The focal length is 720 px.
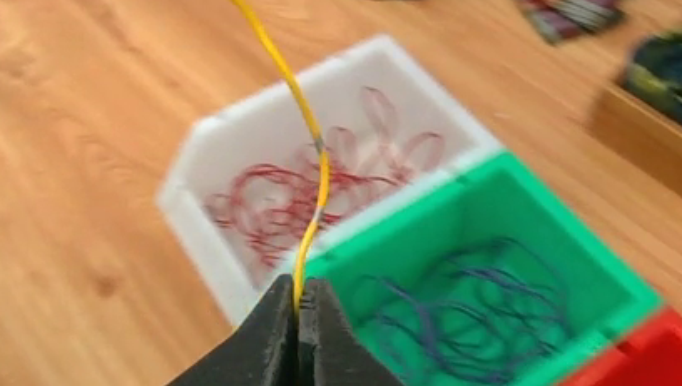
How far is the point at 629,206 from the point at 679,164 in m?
0.04

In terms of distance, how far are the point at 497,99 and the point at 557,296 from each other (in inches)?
7.17

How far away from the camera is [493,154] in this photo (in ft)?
1.35

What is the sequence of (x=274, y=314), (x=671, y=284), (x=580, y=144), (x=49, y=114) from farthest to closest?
(x=49, y=114) > (x=580, y=144) > (x=671, y=284) > (x=274, y=314)

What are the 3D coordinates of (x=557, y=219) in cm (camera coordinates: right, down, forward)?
(11.6, 1.4, 38.5)

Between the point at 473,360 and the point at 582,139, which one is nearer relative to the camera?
the point at 473,360

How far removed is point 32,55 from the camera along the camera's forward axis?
1.945 ft

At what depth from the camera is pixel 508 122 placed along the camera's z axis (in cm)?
53.0

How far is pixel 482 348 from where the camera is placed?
1.386 ft

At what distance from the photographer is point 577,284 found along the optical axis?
0.39 meters

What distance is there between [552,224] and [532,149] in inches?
5.32

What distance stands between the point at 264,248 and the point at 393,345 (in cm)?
10.5

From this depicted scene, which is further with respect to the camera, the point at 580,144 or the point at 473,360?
the point at 580,144

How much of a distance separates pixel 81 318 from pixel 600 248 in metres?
0.31

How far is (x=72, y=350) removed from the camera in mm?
437

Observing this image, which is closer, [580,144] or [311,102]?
[311,102]

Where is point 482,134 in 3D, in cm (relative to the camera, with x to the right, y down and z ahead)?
(8.3, -3.4, 42.2)

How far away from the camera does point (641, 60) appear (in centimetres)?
48.3

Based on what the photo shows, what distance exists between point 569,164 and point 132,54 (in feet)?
1.16

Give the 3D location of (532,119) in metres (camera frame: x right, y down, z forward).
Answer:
(0.141, -0.054, 0.530)

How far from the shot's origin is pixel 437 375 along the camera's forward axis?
0.41 meters

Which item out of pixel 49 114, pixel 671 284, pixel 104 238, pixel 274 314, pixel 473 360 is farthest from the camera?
pixel 49 114

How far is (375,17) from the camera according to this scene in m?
0.60
